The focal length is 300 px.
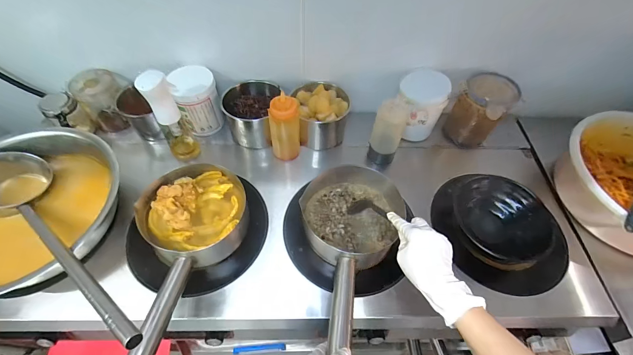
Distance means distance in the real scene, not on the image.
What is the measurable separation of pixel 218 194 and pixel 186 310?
0.671 m

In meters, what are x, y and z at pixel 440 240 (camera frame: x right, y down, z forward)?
(0.182, 0.093, 0.443)

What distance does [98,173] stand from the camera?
70.6cm

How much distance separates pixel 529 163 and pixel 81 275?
0.958 metres

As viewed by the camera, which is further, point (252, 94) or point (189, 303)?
point (189, 303)

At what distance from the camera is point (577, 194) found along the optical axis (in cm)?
68.4

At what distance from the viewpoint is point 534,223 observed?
1.985ft

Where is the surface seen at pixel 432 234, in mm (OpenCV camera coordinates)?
(170, 83, 442)

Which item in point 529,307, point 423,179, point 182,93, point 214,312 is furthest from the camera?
point 214,312

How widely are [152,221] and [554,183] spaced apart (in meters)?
0.918

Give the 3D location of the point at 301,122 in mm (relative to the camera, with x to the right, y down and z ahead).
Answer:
(-36, -130, 711)

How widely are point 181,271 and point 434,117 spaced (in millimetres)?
645

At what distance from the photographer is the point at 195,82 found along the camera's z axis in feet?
2.251

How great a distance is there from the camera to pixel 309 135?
0.768m

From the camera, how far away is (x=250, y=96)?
74.8 cm

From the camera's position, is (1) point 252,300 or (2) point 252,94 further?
(1) point 252,300

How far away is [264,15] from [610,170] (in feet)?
3.596

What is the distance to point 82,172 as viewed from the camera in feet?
2.224

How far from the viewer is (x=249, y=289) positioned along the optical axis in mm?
1189

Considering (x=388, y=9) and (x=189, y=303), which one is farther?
(x=189, y=303)

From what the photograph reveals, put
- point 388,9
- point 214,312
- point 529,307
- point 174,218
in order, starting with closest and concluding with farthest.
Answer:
point 174,218, point 529,307, point 388,9, point 214,312

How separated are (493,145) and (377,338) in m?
0.604

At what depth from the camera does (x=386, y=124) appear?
66.7 centimetres
